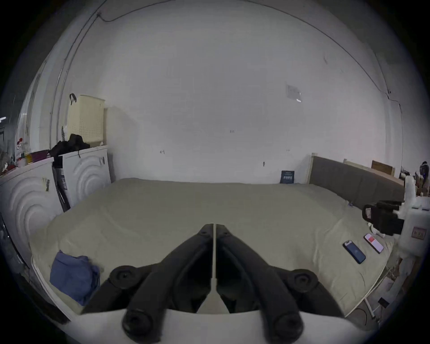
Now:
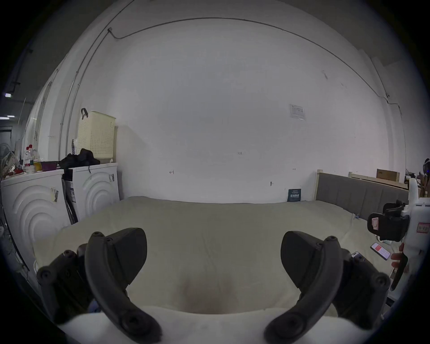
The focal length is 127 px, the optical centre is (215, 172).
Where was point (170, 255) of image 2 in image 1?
[158, 235]
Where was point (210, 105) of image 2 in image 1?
[202, 82]
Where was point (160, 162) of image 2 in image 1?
[151, 141]
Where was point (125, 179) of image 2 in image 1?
[116, 161]
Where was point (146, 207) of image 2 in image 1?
[137, 188]
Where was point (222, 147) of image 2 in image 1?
[213, 126]
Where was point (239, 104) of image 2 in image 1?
[233, 82]
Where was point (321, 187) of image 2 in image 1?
[314, 170]
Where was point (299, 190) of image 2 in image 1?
[292, 172]
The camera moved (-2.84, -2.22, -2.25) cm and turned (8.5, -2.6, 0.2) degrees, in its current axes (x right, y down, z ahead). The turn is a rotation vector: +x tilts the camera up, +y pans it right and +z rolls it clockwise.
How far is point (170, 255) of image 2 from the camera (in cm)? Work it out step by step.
Match in image 1: (158, 235)
Lens distortion: too large to triangulate
Estimated depth: about 43.5 cm
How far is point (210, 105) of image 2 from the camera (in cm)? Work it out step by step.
Match in image 1: (202, 82)
Lens distortion: too large to triangulate
Estimated depth: about 112.4 cm
